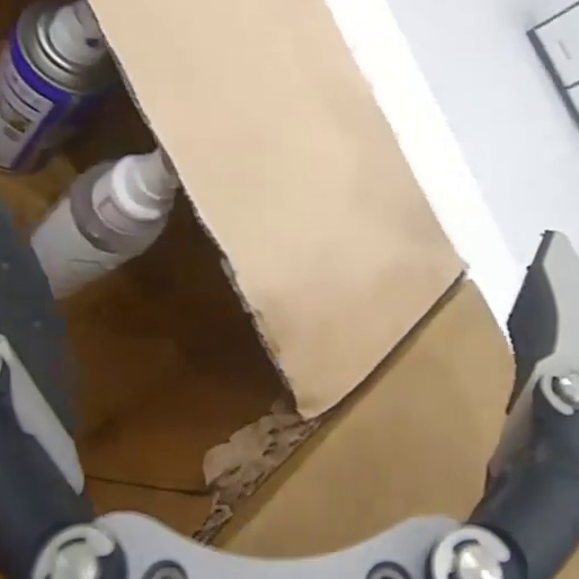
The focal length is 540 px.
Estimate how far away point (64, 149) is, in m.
0.304
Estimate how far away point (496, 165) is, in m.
2.147
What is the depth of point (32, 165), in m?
0.276
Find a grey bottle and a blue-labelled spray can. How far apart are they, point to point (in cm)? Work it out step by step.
Grey bottle: at (100, 224), depth ≈ 20.2 cm
Blue-labelled spray can: at (41, 87), depth ≈ 21.3 cm
Difference in the image plane ≈ 6.1 cm
Depth difference = 21.3 - 20.2 = 1.1 cm
Total distance = √(difference in the image plane² + depth difference²) = √(6.1² + 1.1²) = 6.2 cm
